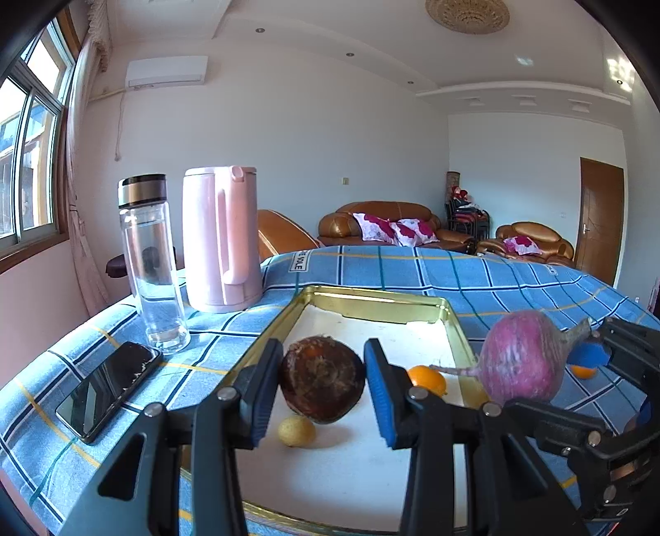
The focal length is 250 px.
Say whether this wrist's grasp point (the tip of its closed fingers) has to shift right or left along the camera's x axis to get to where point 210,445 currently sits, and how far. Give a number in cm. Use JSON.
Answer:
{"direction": "left", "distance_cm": 3.0}

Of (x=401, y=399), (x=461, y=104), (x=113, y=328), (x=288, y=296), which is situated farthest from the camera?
(x=461, y=104)

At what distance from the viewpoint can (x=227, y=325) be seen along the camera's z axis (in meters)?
0.328

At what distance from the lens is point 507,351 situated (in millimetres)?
84

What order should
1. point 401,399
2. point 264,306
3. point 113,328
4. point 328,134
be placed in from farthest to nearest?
point 328,134 > point 264,306 > point 113,328 > point 401,399

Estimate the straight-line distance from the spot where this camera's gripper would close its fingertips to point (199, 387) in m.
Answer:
0.164

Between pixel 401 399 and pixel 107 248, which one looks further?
pixel 107 248

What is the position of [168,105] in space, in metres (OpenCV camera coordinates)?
(-1.427, -1.632, 1.567)

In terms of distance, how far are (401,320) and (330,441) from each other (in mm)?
207

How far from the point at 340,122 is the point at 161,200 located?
9.956 ft

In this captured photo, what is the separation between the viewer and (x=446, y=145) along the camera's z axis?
3843 mm

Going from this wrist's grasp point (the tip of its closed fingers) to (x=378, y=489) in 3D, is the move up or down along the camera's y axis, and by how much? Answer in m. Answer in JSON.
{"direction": "down", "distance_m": 0.101}

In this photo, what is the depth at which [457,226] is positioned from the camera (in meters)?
3.634

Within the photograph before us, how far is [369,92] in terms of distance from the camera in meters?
2.676

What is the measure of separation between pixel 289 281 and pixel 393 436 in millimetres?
406

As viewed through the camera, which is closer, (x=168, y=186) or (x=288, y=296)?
(x=288, y=296)

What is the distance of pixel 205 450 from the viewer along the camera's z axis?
50mm

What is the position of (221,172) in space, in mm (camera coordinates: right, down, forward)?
(-135, -145, 294)

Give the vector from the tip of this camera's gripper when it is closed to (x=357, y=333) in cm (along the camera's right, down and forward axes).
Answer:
(4.5, 3.1, 18.5)

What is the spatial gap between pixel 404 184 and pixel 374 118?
109.7cm

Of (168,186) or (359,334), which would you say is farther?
(168,186)

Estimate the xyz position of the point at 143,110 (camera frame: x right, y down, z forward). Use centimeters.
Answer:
(-162.7, -155.9, 144.8)

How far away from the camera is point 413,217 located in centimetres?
322.2

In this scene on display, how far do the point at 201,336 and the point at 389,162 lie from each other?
355.2cm

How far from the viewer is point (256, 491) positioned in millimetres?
118

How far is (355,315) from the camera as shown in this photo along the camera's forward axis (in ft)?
1.134

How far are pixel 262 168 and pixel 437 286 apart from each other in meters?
2.359
